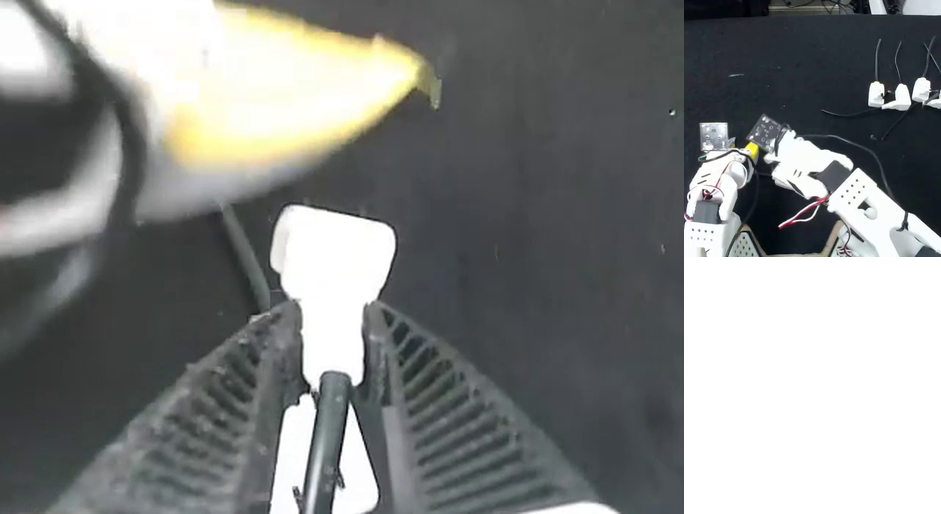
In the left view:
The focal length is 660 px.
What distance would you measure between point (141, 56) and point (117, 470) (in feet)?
0.168

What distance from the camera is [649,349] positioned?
0.206 meters

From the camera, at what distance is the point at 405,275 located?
0.667ft

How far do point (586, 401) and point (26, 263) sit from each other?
170mm

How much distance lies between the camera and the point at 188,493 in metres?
0.082

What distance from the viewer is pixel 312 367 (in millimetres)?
117

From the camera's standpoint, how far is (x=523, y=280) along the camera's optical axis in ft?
0.674

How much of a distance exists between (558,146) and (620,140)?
21 mm

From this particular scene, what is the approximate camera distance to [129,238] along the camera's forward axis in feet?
0.650

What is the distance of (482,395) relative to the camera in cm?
9.9

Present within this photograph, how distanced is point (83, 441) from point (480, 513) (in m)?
0.145

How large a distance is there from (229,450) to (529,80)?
16.5cm

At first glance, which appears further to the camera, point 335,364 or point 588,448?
point 588,448

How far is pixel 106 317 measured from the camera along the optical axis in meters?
0.196

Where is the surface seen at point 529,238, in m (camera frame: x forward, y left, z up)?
(0.207, -0.059, 0.006)

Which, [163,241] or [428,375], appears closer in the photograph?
[428,375]

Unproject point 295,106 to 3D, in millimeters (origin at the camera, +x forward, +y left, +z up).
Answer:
(112, 8, 25)

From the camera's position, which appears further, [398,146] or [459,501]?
[398,146]

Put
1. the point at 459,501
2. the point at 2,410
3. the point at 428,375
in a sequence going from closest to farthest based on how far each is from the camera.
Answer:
the point at 459,501 < the point at 428,375 < the point at 2,410

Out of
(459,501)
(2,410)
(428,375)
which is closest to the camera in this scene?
(459,501)

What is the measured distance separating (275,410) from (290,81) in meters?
0.053

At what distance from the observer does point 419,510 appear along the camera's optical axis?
0.265 feet

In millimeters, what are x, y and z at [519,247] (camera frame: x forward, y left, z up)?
(206, -55, 3)
